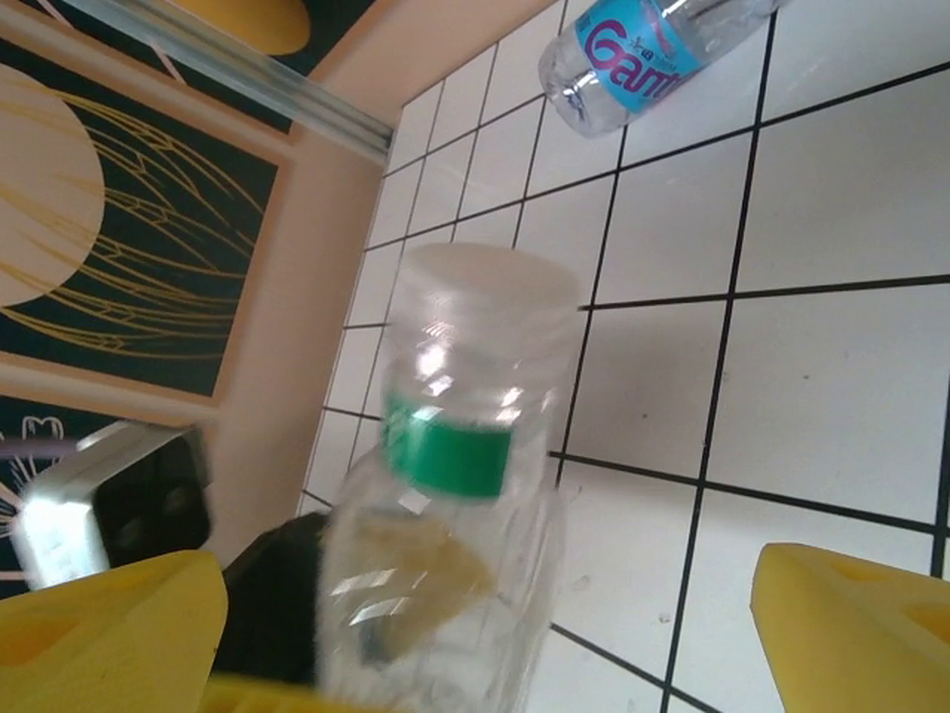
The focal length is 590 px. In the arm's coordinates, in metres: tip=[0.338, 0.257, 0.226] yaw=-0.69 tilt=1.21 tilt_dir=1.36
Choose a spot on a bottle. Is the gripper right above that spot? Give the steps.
Bottle: pixel (443, 545)
Spot straight below the gripper: (947, 635)
Error right in the picture ≈ -0.036 m
Error up in the picture ≈ 0.013 m
Picture right, in the arm's axes = (cos(yaw), sin(yaw)) = (cos(-0.69), sin(-0.69)) = (0.771, -0.637)
Picture up, in the arm's axes = (-sin(yaw), cos(yaw)) = (0.637, 0.771)
Move = error right * picture right + error up * picture up = -0.036 * (0.771, -0.637) + 0.013 * (0.637, 0.771) = (-0.019, 0.033) m
Target = tip + move = (0.338, 0.257) + (-0.019, 0.033) = (0.319, 0.290) m
Length of the move = sqrt((-0.019)^2 + 0.033^2) = 0.038 m
Lined up (within 0.02 m)? 0.038 >= 0.02, so no
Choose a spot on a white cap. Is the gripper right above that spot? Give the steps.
White cap: pixel (499, 300)
Spot straight below the gripper: (947, 635)
Error right in the picture ≈ 0.003 m
Error up in the picture ≈ 0.053 m
Picture right, in the arm's axes = (cos(yaw), sin(yaw)) = (cos(-0.69), sin(-0.69)) = (0.771, -0.637)
Picture up, in the arm's axes = (-sin(yaw), cos(yaw)) = (0.637, 0.771)
Move = error right * picture right + error up * picture up = 0.003 * (0.771, -0.637) + 0.053 * (0.637, 0.771) = (0.036, 0.039) m
Target = tip + move = (0.338, 0.257) + (0.036, 0.039) = (0.374, 0.296) m
Length of the move = sqrt(0.036^2 + 0.039^2) = 0.053 m
Lined up (within 0.02 m)? 0.053 >= 0.02, so no
